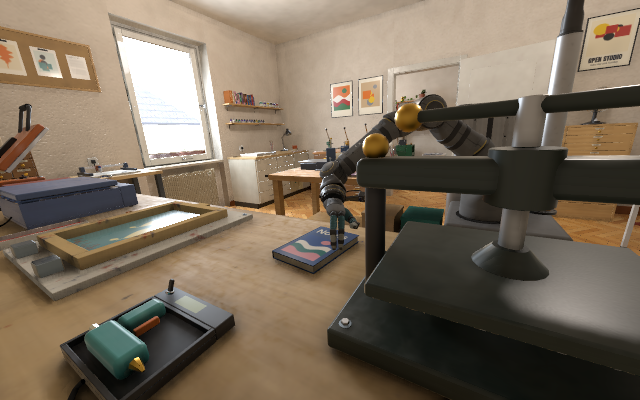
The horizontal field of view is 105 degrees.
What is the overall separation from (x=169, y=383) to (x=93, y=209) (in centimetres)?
109.0

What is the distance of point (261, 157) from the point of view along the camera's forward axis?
3982mm

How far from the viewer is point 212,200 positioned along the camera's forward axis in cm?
407.6

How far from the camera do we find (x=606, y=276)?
281 mm

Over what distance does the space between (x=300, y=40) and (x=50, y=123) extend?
3930 mm

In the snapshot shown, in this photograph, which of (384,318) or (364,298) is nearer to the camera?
(384,318)

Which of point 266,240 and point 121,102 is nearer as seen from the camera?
point 266,240

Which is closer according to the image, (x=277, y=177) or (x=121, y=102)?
(x=277, y=177)

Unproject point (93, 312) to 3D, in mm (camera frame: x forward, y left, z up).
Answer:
(434, 399, -198)

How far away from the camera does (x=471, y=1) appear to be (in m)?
3.307

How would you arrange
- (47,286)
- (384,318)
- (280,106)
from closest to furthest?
(384,318) → (47,286) → (280,106)

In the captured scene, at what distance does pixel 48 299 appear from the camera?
479mm

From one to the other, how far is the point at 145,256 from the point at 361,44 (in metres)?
4.622

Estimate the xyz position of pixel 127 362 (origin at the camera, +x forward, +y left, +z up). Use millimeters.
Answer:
(290, 227, -192)

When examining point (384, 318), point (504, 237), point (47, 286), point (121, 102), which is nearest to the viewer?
point (504, 237)

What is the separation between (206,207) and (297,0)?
3729 mm

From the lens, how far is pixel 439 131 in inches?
27.08

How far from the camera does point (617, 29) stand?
8.976 ft

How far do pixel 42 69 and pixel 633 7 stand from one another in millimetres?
6069

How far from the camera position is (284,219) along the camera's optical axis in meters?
0.872

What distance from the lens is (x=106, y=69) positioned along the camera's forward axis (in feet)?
8.993

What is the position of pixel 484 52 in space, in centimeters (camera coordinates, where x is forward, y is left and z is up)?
(336.7, -224.8, 201.5)

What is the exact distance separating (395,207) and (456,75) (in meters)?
5.210
